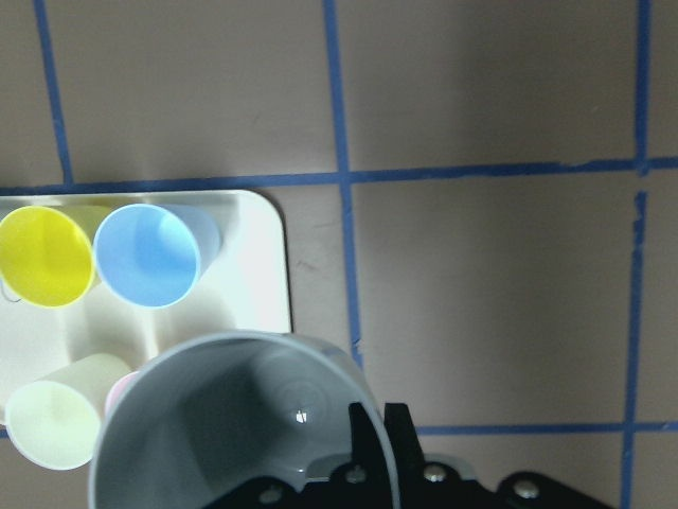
Q1. Depth estimate for point <161, 428>, please.
a) 17.1 cm
b) 37.1 cm
c) 7.9 cm
A1. a

Q2. Does point <409, 398> lie beyond 59 cm of the camera?
a) Yes
b) No
A2. b

Q3. Say whether point <109, 64> is located less than 20 cm from the camera that shot this.
a) No
b) Yes
A3. a

Q4. Tell me the distance between the camera and point <313, 390>.
a) 21.8 cm
b) 44.8 cm
c) 91.9 cm
A4. a

Q5. What's the z-distance of point <281, 248> from the camera?
a) 43.2 cm
b) 16.4 cm
c) 26.6 cm
A5. a

Q6. how far point <512, 42> from point <409, 398>
a) 31.5 cm
b) 50.0 cm
c) 126.3 cm
d) 79.5 cm
A6. a

